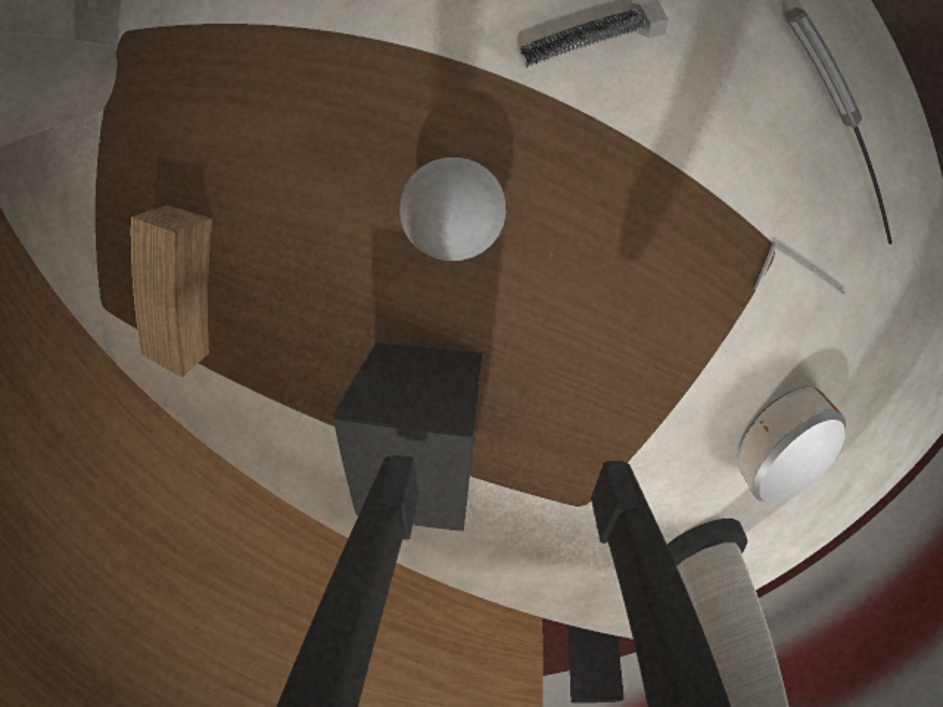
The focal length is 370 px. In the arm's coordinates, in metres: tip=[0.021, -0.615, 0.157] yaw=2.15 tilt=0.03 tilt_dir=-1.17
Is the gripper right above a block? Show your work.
Block: pixel (416, 423)
Spot straight below the gripper: (507, 367)
Gap right in the picture ≈ -0.034 m
Gap up in the picture ≈ 0.010 m (measured parallel to the ground, though from here the point appears below the landing spot)
Picture right, in the arm's axes = (cos(yaw), sin(yaw)) = (cos(2.15), sin(2.15)) = (-0.547, 0.837)
Picture up, in the arm's axes = (-sin(yaw), cos(yaw)) = (-0.837, -0.547)
Move = gap right × picture right + gap up × picture up = -0.034 × (-0.547, 0.837) + 0.010 × (-0.837, -0.547) = (0.010, -0.034) m
Goal = tip + move = (0.021, -0.615) + (0.010, -0.034) = (0.031, -0.649) m
Length of the move = √(0.010² + (-0.034)²) = 0.035 m
Lined up (within 0.02 m)? 0.035 ≥ 0.02, so no
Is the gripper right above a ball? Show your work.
Ball: pixel (453, 209)
Spot straight below the gripper: (507, 367)
Gap right in the picture ≈ -0.022 m
Gap up in the picture ≈ 0.084 m
Picture right, in the arm's axes = (cos(yaw), sin(yaw)) = (cos(2.15), sin(2.15)) = (-0.547, 0.837)
Picture up, in the arm's axes = (-sin(yaw), cos(yaw)) = (-0.837, -0.547)
Move = gap right × picture right + gap up × picture up = -0.022 × (-0.547, 0.837) + 0.084 × (-0.837, -0.547) = (-0.058, -0.064) m
Goal = tip + move = (0.021, -0.615) + (-0.058, -0.064) = (-0.037, -0.679) m
Length of the move = √((-0.058)² + (-0.064)²) = 0.086 m
Lined up (within 0.02 m)? 0.086 ≥ 0.02, so no
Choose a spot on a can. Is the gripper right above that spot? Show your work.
Can: pixel (790, 445)
Spot straight below the gripper: (507, 367)
Gap right in the picture ≈ 0.178 m
Gap up in the picture ≈ -0.026 m
Picture right, in the arm's axes = (cos(yaw), sin(yaw)) = (cos(2.15), sin(2.15)) = (-0.547, 0.837)
Picture up, in the arm's axes = (-sin(yaw), cos(yaw)) = (-0.837, -0.547)
Move = gap right × picture right + gap up × picture up = 0.178 × (-0.547, 0.837) + (-0.026) × (-0.837, -0.547) = (-0.076, 0.163) m
Goal = tip + move = (0.021, -0.615) + (-0.076, 0.163) = (-0.055, -0.452) m
Length of the move = √((-0.076)² + 0.163²) = 0.180 m
Lined up (within 0.02 m)? 0.180 ≥ 0.02, so no
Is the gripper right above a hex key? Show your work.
Hex key: pixel (794, 258)
Spot straight below the gripper: (507, 367)
Gap right in the picture ≈ 0.152 m
Gap up in the picture ≈ 0.076 m
Picture right, in the arm's axes = (cos(yaw), sin(yaw)) = (cos(2.15), sin(2.15)) = (-0.547, 0.837)
Picture up, in the arm's axes = (-sin(yaw), cos(yaw)) = (-0.837, -0.547)
Move = gap right × picture right + gap up × picture up = 0.152 × (-0.547, 0.837) + 0.076 × (-0.837, -0.547) = (-0.147, 0.086) m
Goal = tip + move = (0.021, -0.615) + (-0.147, 0.086) = (-0.126, -0.529) m
Length of the move = √((-0.147)² + 0.086²) = 0.170 m
Lined up (within 0.02 m)? 0.170 ≥ 0.02, so no
